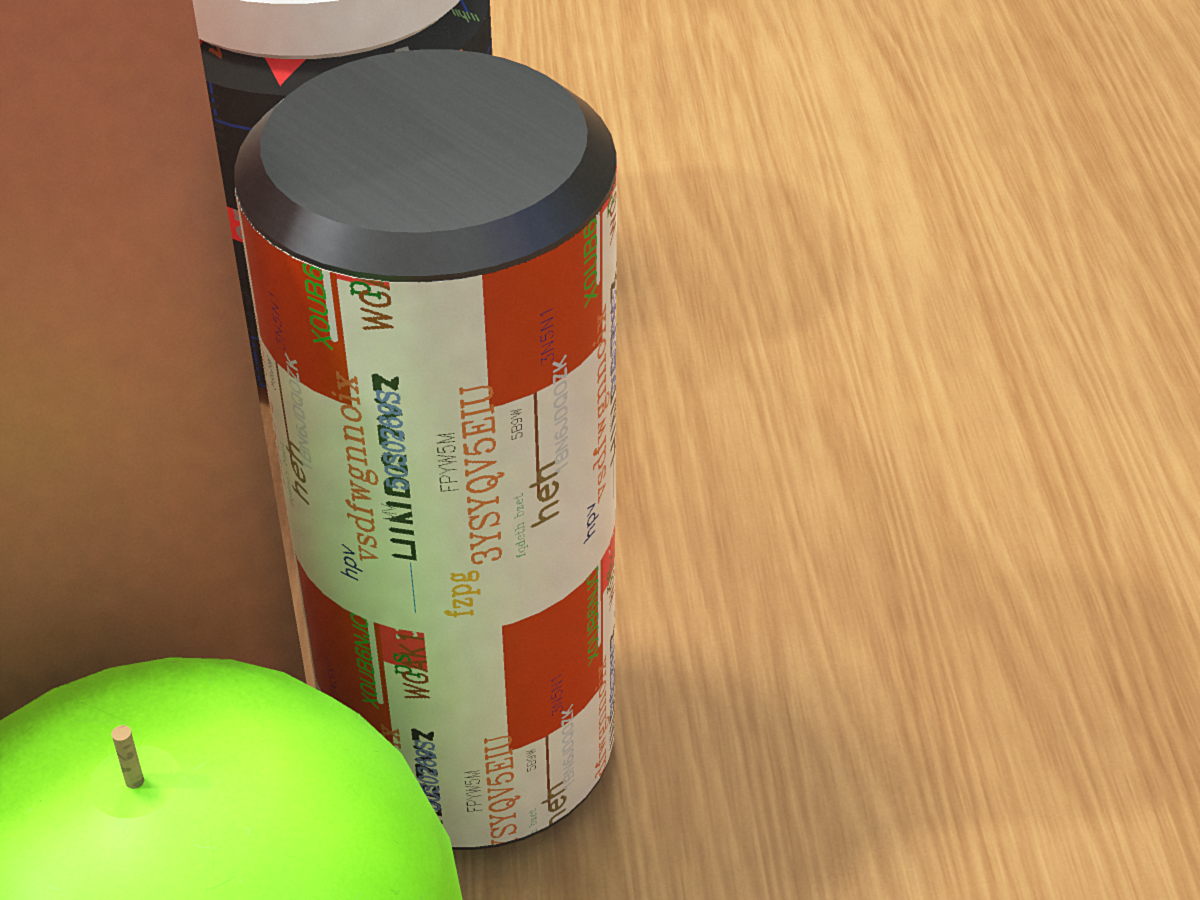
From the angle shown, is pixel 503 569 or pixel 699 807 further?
pixel 699 807

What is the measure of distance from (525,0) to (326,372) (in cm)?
31.6

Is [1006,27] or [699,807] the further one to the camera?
[1006,27]

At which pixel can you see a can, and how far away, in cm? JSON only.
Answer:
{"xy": [448, 416], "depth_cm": 26.0}

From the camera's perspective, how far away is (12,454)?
264mm

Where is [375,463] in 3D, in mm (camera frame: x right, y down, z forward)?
(-32, 2, 267)

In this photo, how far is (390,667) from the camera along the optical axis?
0.977ft

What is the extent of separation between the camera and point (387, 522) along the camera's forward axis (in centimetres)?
27.5

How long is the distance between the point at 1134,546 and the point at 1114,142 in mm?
150

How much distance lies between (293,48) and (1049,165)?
0.219 m

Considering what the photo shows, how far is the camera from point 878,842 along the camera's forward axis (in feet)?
1.097

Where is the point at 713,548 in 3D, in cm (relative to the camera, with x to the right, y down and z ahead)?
(2.3, 2.0, 38.8)

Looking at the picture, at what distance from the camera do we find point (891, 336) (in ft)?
1.435

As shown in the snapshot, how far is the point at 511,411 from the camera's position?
26.2cm

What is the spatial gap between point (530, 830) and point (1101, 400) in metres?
0.173

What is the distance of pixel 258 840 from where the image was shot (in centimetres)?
24.6

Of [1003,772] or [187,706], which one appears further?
[1003,772]

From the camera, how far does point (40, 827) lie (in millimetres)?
246
